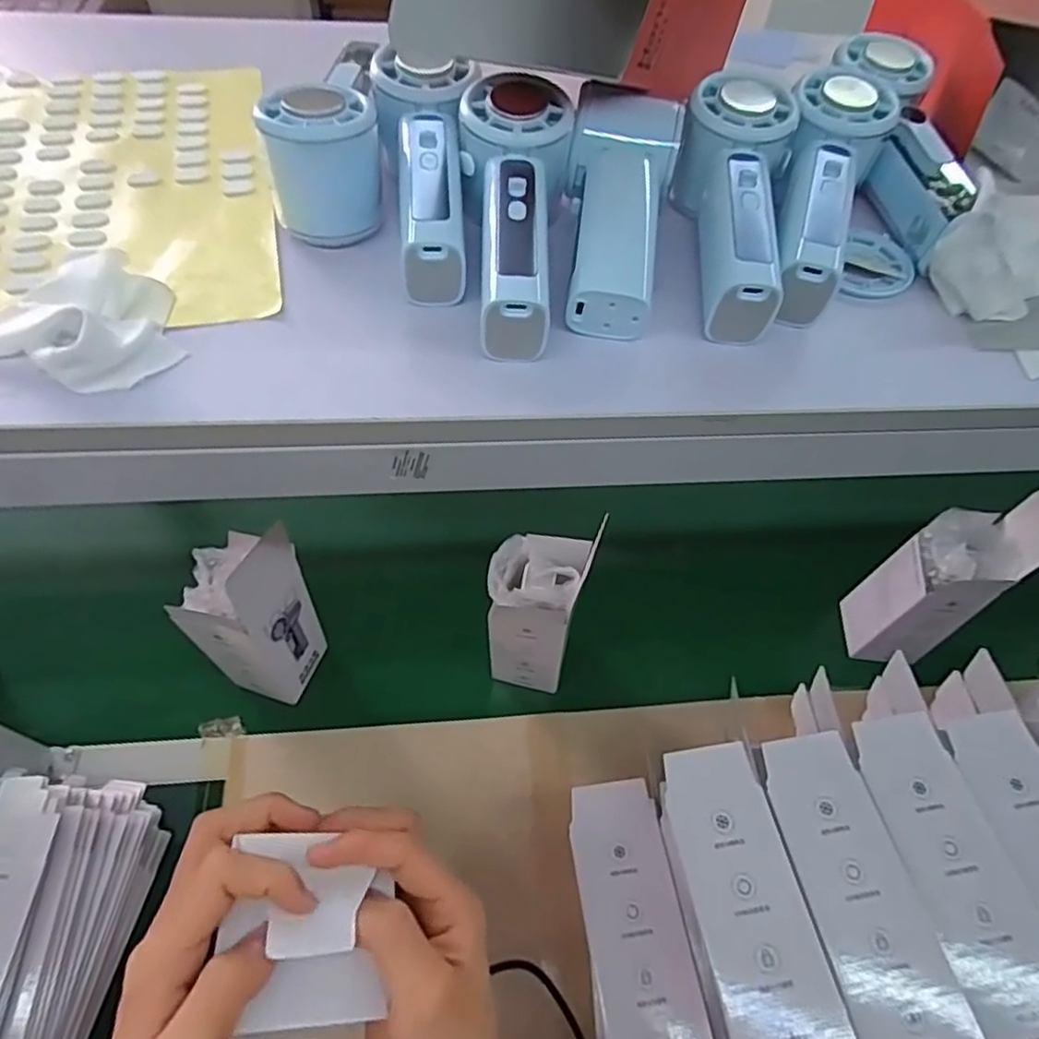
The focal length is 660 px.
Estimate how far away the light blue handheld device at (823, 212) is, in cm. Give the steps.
Edges: (866, 76), (776, 321)
Real size: about 14.1 cm
Size in pixels = sqrt((866 - 776)^2 + (321 - 76)^2) = 261 px
Depth = focal length * real size / size in pixels = 660 * 14.1 / 261 = 35.7 cm
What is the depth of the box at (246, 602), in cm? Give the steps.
Edges: (230, 531), (290, 705)
Real size: about 17.3 cm
Size in pixels = sqrt((290 - 230)^2 + (705 - 531)^2) = 184 px
Depth = focal length * real size / size in pixels = 660 * 17.3 / 184 = 62.1 cm
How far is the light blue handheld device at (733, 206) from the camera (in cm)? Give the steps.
Edges: (742, 72), (718, 344)
Real size: about 14.6 cm
Size in pixels = sqrt((742 - 718)^2 + (344 - 72)^2) = 273 px
Depth = focal length * real size / size in pixels = 660 * 14.6 / 273 = 35.3 cm
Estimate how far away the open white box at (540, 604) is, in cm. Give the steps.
Edges: (606, 514), (551, 694)
Real size: about 18.2 cm
Size in pixels = sqrt((606 - 551)^2 + (694 - 514)^2) = 188 px
Depth = focal length * real size / size in pixels = 660 * 18.2 / 188 = 63.9 cm
